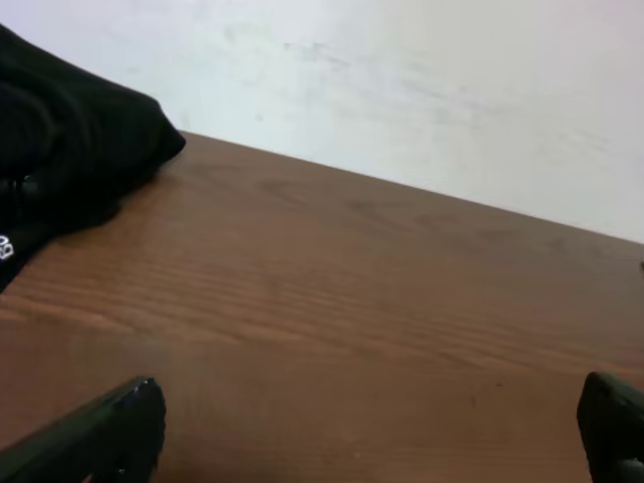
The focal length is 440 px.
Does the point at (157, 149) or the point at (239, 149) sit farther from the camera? point at (239, 149)
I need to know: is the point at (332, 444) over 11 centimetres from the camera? yep
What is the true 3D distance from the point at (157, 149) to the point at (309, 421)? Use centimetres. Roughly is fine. 31
